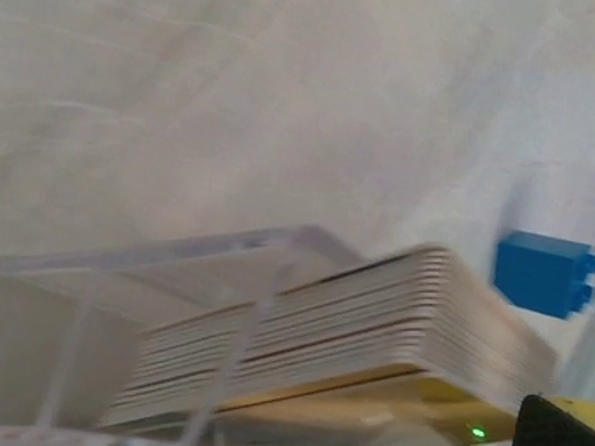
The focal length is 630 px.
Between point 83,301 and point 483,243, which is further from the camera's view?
point 483,243

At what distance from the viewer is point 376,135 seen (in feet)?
0.718

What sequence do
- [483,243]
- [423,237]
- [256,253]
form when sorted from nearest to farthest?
[256,253], [423,237], [483,243]

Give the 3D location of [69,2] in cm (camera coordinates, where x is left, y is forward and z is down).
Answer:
(4.4, 11.5, -4.3)

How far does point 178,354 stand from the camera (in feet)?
0.417

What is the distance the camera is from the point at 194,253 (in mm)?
158

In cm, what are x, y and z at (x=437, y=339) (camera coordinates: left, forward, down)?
(-2.2, 10.4, 1.8)

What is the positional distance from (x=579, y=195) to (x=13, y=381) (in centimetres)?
42.3

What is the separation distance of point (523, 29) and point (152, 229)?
241 millimetres

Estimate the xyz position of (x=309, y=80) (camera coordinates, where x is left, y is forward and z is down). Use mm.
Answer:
(-3, 183, -41)

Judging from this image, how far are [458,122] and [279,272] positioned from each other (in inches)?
4.85

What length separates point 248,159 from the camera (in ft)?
0.549

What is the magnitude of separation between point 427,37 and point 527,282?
15.3 cm

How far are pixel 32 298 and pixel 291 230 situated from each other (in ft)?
0.282

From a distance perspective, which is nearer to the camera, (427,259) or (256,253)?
(427,259)

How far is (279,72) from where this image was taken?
171 millimetres

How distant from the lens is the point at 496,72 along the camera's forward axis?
0.296 metres

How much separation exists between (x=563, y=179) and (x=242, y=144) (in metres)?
0.312

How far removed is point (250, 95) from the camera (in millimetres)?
163

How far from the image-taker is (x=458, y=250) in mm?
298

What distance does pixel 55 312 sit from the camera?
0.418ft

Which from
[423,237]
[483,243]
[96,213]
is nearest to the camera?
[96,213]

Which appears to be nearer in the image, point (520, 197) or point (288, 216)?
point (288, 216)
